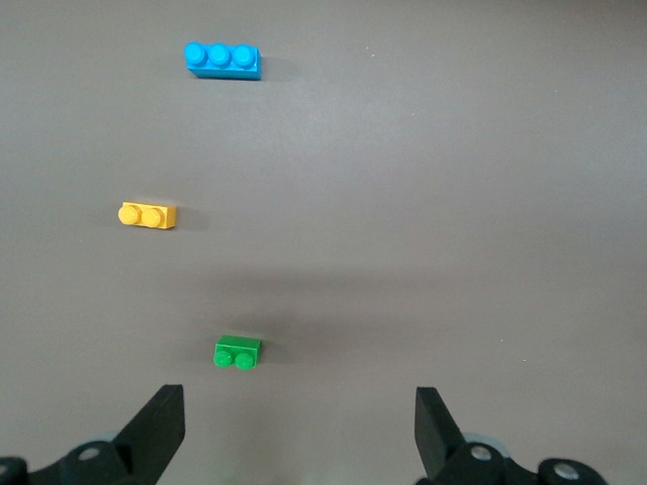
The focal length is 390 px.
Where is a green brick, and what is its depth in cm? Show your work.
Position in the image: (238, 352)
Edge pixels: (215, 350), (259, 355)
Span in the image = √((259 - 215)² + (355 - 350)²) = 44 px
Physical span ≈ 6.6 cm
Depth = focal length × physical span / span in the image = 390 × 6.6 / 44 = 58.5 cm
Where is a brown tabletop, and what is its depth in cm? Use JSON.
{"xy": [455, 202], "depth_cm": 60.0}
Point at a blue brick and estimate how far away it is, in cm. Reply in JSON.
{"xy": [223, 60], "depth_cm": 51.3}
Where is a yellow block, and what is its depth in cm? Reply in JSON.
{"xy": [148, 214], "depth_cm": 54.2}
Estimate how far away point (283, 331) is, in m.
0.625
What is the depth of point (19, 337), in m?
0.614
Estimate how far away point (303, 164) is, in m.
0.584
